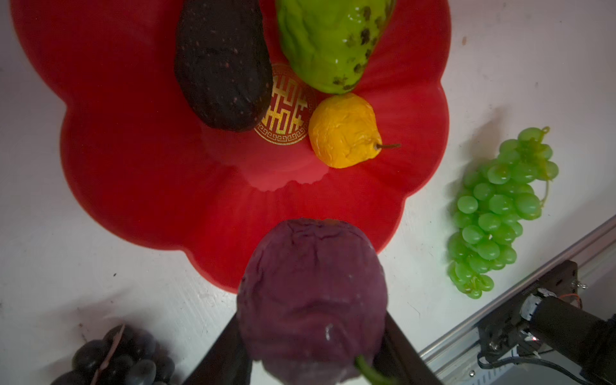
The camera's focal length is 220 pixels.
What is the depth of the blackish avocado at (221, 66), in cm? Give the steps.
Real size ~ 5.3 cm
Opposite edges: (174, 66), (271, 66)
Size in the image = 271 - 174 = 97 px
Depth = focal length * real size / size in the image = 220 * 5.3 / 97 = 12.0 cm
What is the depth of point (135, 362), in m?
0.157
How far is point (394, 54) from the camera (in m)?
0.178
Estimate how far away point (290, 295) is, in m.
0.066
